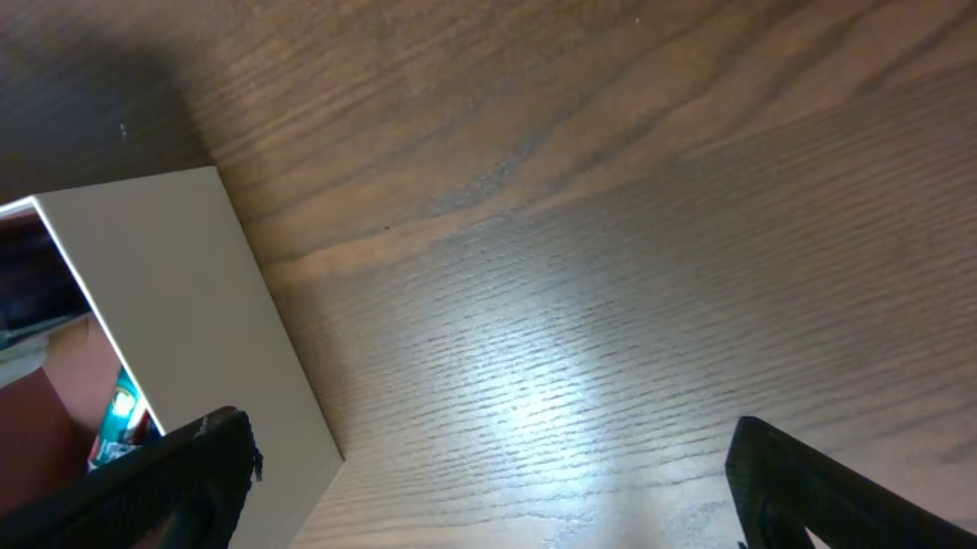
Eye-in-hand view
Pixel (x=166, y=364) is 77 millimeters above the table.
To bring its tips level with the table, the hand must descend 153 millimeters.
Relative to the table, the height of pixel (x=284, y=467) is 45 millimeters.
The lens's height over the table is 231 millimeters.
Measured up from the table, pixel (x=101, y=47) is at 0 millimeters.
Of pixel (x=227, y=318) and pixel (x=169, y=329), pixel (x=227, y=318) is lower.
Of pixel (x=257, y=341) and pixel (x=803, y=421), pixel (x=803, y=421) is lower.
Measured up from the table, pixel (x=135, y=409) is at 20 millimeters.
